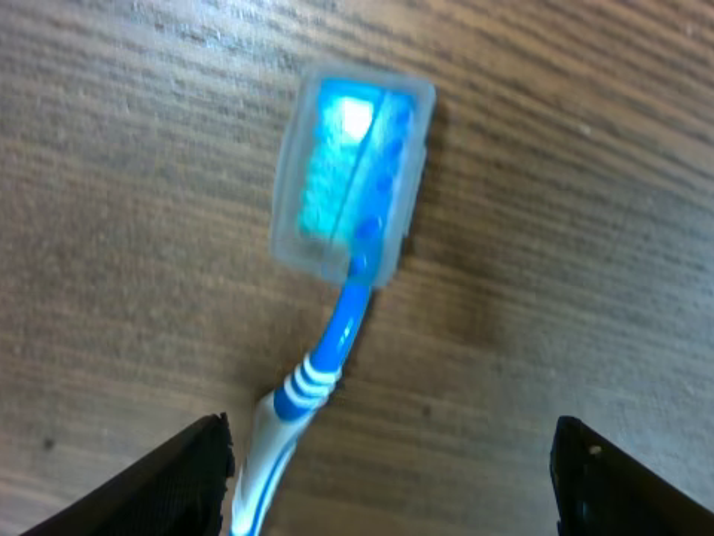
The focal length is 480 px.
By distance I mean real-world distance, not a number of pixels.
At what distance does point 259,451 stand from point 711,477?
4.56 inches

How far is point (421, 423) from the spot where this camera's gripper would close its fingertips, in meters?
0.023

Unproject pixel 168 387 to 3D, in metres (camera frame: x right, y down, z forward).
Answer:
(-0.044, 0.028, 0.116)

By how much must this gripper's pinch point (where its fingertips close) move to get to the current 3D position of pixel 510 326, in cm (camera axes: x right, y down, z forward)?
(2.8, -2.1, 1.1)

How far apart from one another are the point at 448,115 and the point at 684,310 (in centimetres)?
6.9

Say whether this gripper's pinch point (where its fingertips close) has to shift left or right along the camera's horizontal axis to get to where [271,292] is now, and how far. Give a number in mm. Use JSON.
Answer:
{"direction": "left", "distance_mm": 25}

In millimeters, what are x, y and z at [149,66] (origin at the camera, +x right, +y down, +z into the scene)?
(-38, -37, 92)

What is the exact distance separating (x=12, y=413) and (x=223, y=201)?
0.252 ft

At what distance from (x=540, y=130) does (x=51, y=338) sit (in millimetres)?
115

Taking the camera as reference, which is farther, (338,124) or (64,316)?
(64,316)

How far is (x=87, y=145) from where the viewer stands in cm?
9.8

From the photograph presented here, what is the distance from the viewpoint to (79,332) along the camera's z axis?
113mm

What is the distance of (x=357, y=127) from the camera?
8.4 cm

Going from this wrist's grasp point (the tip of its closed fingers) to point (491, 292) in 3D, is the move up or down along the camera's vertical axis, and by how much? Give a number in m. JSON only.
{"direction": "up", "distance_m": 0.029}

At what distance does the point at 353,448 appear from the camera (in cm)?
12.0

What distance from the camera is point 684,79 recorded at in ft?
0.282

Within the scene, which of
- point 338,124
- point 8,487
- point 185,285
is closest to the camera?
point 338,124

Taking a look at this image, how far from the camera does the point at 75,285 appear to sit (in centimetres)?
10.8

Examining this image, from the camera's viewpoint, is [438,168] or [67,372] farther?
[67,372]

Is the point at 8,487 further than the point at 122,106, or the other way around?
the point at 8,487

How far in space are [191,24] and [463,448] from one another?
0.109 m

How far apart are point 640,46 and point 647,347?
6.4 cm

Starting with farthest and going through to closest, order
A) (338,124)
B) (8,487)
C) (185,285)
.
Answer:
(8,487) > (185,285) > (338,124)

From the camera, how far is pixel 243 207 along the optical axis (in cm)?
10.0

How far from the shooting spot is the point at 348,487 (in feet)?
0.408

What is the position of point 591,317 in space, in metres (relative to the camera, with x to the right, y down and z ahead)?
(0.052, 0.011, 0.104)

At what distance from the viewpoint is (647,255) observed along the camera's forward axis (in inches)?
3.87
